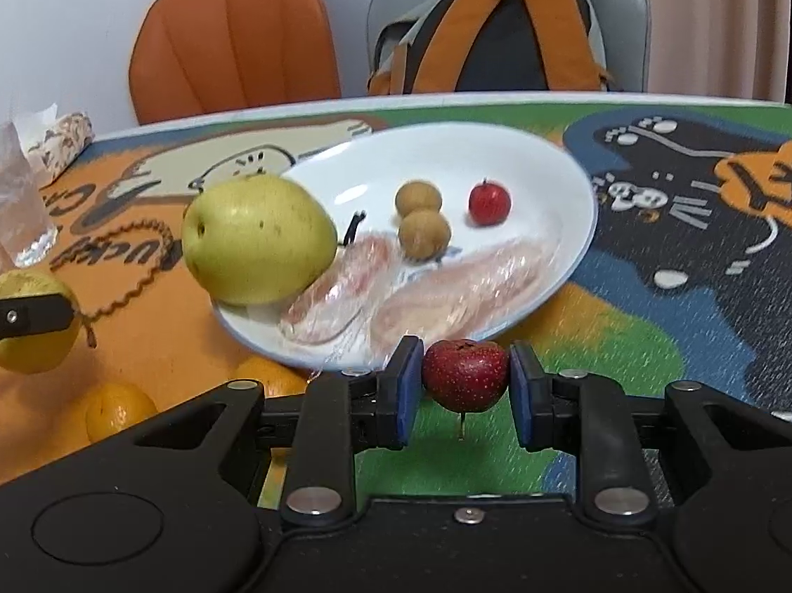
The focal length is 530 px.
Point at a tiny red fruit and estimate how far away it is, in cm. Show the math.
Position in the image: (488, 201)
Endpoints: (489, 180), (489, 227)
Size in the image = 227 - 180 = 47 px
Physical size ≈ 2.7 cm
Distance from the camera = focal length × physical size / size in the image = 530 × 2.7 / 47 = 30.4 cm
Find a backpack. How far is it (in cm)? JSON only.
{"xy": [496, 41], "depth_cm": 70.6}
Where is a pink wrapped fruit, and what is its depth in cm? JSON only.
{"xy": [455, 294], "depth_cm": 21.5}
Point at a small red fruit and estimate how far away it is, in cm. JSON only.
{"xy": [464, 371], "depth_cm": 12.3}
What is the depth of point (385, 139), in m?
0.351
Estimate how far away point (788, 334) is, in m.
0.214
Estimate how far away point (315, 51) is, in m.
1.010
